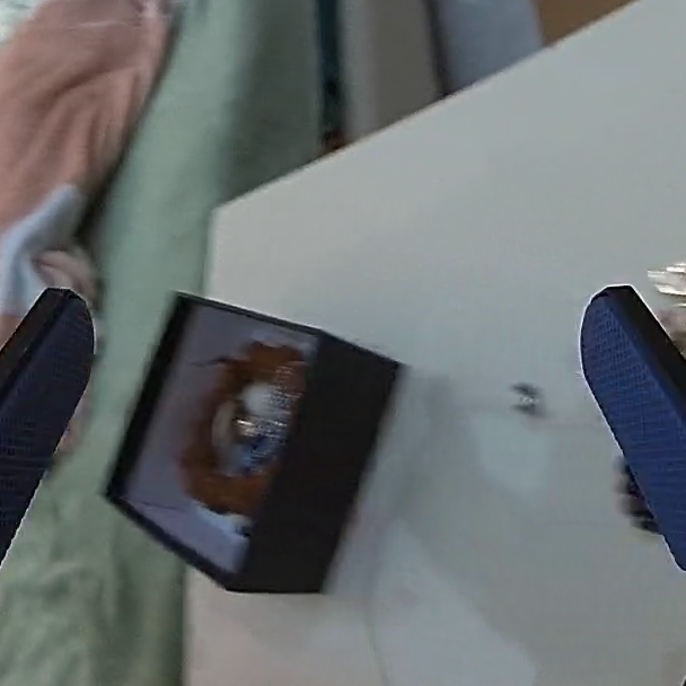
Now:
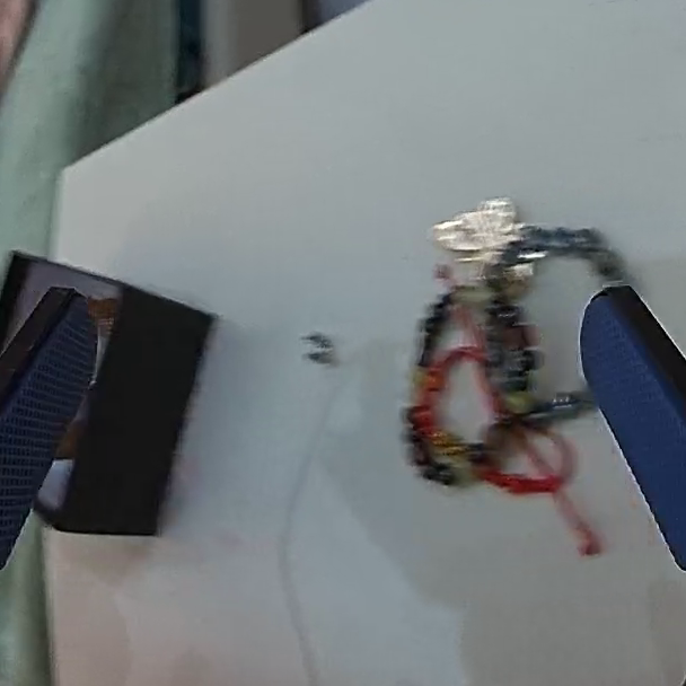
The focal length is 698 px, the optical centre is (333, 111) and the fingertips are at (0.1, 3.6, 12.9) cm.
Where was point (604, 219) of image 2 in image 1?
out of view
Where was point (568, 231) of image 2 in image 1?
out of view
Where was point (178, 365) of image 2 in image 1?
[363, 415]
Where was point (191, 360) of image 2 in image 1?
[375, 410]
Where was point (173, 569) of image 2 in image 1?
[342, 627]
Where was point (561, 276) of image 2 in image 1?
out of view
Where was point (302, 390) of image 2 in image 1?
[506, 442]
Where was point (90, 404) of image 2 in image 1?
[275, 457]
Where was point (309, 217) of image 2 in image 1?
[512, 262]
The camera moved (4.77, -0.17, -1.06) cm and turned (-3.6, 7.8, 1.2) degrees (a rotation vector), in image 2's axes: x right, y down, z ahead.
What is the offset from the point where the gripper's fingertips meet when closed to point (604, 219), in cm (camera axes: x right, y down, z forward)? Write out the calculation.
In image 1: out of view, so can't triangulate
Estimated depth ≈ 23.0 cm
Right of the camera ≈ 9.5 cm
Down from the camera ≈ 3.8 cm
From the fingertips = (right, down, depth) − fingertips = (9.5, 3.8, 23.0) − (0.1, 3.6, 12.9) = (9.4, 0.2, 10.1) cm
Between the fingers? no
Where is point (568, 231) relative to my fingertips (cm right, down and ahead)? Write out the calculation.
In image 1: out of view, so can't triangulate
Estimated depth ≈ 23.1 cm
Right of the camera ≈ 8.2 cm
Down from the camera ≈ 4.2 cm
From the fingertips = (right, down, depth) − fingertips = (8.2, 4.2, 23.1) − (0.1, 3.6, 12.9) = (8.1, 0.6, 10.2) cm
Between the fingers? no
